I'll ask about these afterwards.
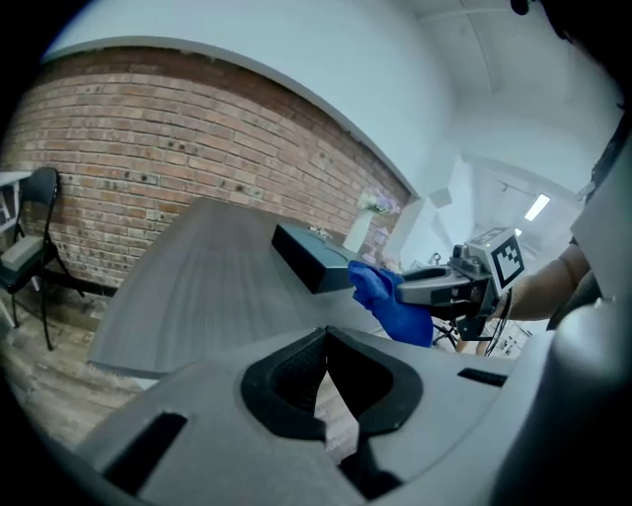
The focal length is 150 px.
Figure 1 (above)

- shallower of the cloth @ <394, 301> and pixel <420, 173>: The cloth @ <394, 301>.
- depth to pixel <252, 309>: 0.203 m.
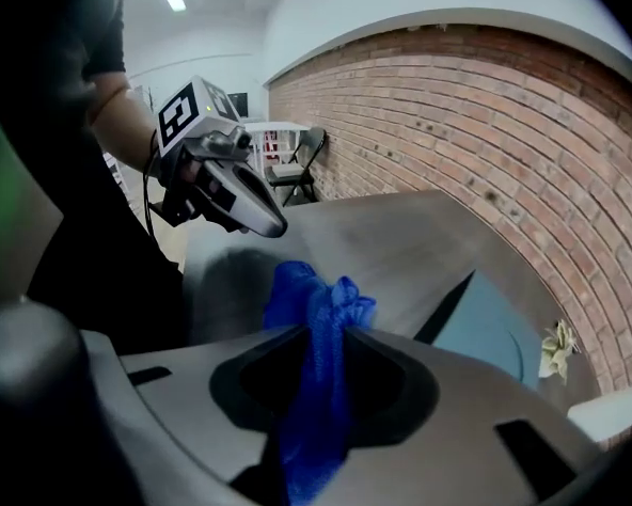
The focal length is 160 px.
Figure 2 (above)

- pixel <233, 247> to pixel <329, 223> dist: 0.175 m.
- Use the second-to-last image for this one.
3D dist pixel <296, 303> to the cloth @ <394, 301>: 0.161 m.
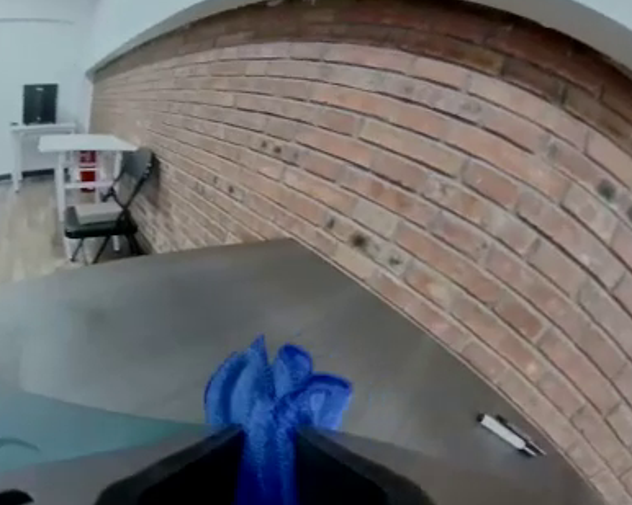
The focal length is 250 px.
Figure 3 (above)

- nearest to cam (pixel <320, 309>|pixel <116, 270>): Pixel <116, 270>.
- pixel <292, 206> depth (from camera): 0.717 m.
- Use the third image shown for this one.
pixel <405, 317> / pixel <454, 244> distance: 0.189 m.
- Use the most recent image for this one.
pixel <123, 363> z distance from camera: 0.194 m.
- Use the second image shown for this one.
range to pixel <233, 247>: 0.246 m.
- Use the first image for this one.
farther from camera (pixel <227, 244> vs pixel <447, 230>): Pixel <447, 230>.
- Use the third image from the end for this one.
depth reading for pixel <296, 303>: 0.256 m.
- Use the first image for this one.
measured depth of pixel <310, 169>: 0.829 m.
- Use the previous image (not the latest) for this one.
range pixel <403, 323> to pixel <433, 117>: 0.763 m.
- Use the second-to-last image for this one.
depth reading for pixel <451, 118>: 0.365 m.
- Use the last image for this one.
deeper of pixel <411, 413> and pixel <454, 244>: Pixel <454, 244>.
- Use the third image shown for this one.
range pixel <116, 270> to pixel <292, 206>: 0.493 m.
